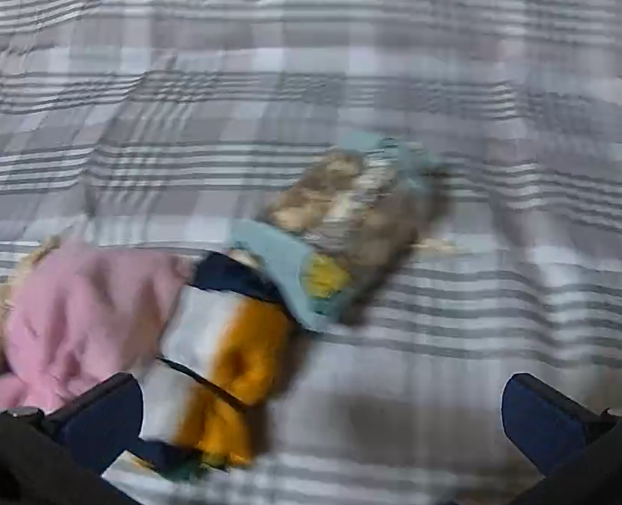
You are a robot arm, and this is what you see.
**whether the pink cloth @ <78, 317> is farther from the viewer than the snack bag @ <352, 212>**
No.

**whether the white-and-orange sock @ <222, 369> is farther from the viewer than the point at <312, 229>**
No.

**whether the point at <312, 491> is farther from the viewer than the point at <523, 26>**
No.

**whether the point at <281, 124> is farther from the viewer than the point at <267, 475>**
Yes.

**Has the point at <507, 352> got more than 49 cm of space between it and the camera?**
No.

